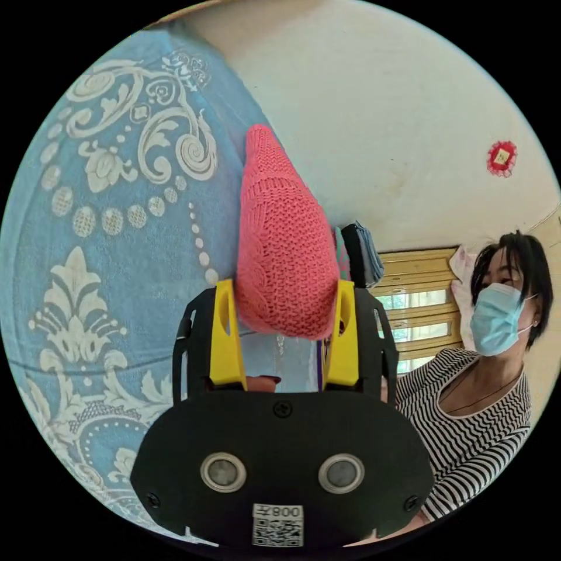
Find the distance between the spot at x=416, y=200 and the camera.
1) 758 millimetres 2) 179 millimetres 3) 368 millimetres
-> 1
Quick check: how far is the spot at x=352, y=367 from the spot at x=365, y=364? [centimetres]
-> 0.7 centimetres
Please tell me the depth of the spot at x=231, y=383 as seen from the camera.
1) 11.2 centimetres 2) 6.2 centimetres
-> 2
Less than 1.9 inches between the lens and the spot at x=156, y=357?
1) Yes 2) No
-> 2
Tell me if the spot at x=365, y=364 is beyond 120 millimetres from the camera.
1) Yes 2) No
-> 2
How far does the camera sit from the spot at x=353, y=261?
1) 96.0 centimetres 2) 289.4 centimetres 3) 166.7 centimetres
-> 1
